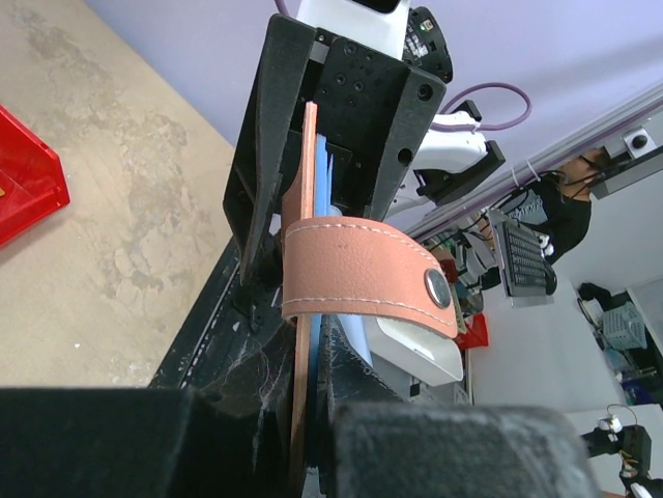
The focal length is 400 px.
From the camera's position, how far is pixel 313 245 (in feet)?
0.36

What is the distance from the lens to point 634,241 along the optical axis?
2.70 m

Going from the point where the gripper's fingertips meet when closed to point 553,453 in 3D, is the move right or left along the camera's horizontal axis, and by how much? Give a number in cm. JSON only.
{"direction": "right", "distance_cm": 2.5}

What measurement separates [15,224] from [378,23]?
0.46m

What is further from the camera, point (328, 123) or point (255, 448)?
point (328, 123)

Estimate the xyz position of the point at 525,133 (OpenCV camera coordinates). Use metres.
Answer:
(0.380, -0.239, 0.803)

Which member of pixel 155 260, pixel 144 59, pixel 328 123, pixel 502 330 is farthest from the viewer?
pixel 502 330

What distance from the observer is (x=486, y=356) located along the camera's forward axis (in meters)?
3.27

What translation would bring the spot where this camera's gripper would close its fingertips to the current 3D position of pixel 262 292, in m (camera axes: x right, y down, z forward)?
(-0.124, 0.046, 0.574)

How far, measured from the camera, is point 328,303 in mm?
101

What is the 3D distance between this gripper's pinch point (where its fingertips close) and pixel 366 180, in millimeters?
87

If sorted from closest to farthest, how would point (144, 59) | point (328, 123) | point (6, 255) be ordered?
point (328, 123), point (6, 255), point (144, 59)

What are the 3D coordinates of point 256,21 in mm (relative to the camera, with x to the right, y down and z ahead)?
(-149, -428, 741)

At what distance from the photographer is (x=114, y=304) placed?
0.52 meters

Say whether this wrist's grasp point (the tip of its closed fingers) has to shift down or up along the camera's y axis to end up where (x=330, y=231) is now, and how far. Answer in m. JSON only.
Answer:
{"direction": "up", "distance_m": 0.030}

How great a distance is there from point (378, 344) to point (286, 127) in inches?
29.10

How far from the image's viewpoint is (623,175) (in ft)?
2.53

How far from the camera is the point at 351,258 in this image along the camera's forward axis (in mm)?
105

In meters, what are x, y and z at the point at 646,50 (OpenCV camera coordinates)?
(0.531, -0.346, 0.683)

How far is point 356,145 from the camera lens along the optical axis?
21.0 cm

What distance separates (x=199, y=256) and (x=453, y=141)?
1.423 ft

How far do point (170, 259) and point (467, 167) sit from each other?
45.3cm

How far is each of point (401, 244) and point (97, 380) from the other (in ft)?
1.60

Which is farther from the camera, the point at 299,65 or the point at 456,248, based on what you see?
the point at 456,248

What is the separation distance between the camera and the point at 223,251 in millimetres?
711

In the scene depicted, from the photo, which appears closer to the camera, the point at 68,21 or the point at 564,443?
the point at 564,443

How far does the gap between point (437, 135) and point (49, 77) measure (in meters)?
0.58
